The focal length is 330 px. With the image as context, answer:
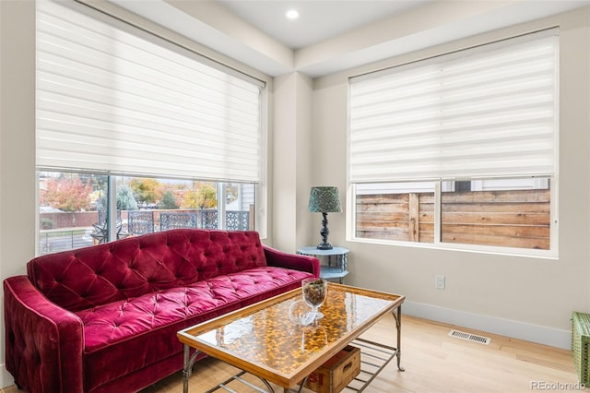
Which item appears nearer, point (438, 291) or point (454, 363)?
point (454, 363)

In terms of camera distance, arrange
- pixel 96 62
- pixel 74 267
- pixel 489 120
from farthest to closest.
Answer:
pixel 489 120
pixel 96 62
pixel 74 267

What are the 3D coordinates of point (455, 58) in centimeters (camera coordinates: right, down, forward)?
(149, -127, 304)

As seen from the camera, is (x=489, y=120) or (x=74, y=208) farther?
(x=489, y=120)

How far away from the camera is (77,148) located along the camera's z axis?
2285mm

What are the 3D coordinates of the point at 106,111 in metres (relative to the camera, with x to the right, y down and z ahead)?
(-1.40, -0.63, 2.45)

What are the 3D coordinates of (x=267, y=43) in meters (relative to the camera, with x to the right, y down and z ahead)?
(-0.27, -1.53, 3.31)

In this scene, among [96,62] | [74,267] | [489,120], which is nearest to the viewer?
[74,267]

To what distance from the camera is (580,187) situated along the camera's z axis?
247 cm

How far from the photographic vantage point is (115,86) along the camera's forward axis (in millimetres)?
2496

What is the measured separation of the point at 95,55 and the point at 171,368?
219 cm

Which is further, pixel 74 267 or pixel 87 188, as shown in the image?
pixel 87 188

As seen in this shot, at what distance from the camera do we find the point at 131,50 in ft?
8.54

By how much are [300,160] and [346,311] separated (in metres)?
2.14

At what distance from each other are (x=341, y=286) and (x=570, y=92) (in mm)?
2276

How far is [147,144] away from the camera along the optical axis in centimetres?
271

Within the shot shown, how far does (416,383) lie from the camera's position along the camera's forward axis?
2.02 meters

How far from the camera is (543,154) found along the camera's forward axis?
105 inches

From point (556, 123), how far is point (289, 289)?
8.21ft

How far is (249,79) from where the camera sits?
3611 mm

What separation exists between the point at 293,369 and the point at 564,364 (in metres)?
2.16

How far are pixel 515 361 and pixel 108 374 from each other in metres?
2.56

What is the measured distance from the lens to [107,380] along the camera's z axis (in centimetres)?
159
